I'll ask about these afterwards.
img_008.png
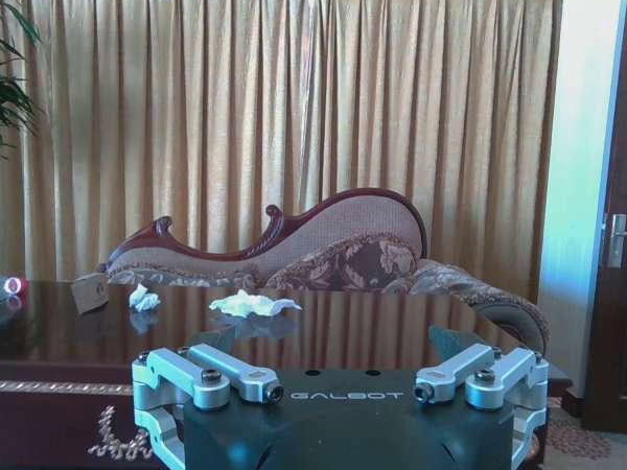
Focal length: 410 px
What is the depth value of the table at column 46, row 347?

22.9 inches

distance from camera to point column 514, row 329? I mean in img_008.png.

50.9 inches

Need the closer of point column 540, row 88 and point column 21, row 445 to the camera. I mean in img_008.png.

point column 21, row 445

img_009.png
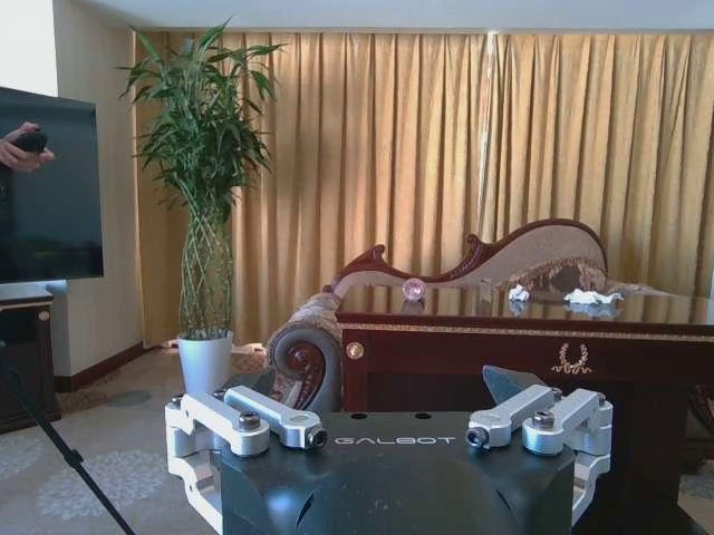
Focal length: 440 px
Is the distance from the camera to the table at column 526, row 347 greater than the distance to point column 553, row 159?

no

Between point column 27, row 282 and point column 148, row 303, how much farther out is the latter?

36.3 inches

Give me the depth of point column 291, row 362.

72.0 inches

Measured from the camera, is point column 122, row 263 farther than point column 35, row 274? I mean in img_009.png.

yes

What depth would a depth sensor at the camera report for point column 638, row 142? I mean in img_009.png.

121.4 inches

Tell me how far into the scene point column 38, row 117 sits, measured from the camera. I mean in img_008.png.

100.4 inches

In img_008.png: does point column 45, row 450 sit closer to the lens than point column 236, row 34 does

yes

